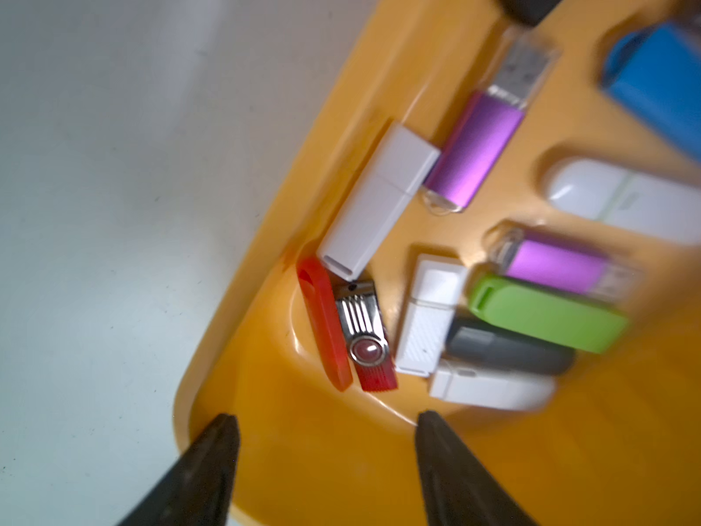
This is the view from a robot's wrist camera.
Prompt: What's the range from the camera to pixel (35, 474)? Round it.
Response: 23 cm.

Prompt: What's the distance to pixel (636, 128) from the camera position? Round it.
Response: 9 cm.

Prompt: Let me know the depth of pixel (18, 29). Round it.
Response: 9 cm.

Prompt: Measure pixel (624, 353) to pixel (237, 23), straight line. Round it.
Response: 18 cm.

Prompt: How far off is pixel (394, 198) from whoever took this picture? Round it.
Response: 10 cm.

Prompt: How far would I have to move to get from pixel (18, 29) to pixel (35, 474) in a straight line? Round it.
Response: 31 cm.

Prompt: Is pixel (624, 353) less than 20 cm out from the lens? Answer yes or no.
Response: Yes.

